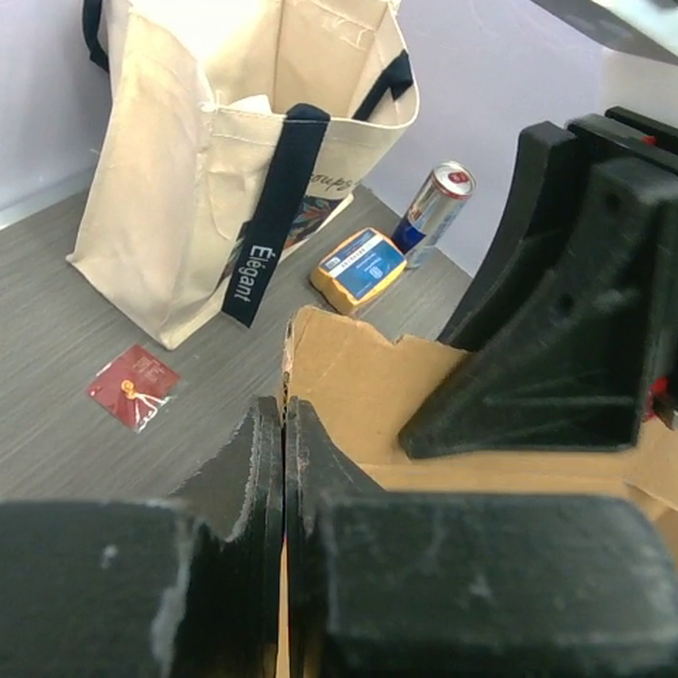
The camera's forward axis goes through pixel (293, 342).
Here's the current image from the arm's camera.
**Question:** State the position of the red packet relative to the fingertips of the gripper as x, y, z values in m, with the camera axes being x right, y down, z forward.
**Answer:** (-0.147, 0.024, 0.376)

